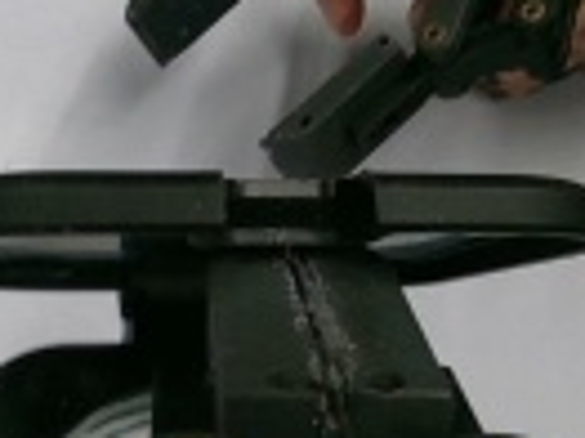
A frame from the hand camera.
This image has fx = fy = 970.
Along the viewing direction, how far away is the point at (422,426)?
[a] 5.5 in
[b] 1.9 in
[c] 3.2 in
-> c
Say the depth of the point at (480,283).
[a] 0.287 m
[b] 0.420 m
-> a
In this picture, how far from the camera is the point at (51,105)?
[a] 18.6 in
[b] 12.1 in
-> b
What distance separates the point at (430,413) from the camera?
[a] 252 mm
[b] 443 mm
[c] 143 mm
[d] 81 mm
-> d
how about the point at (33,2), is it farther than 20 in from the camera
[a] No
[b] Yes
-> a
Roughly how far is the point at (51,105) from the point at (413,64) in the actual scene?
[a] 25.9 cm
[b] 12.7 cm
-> b
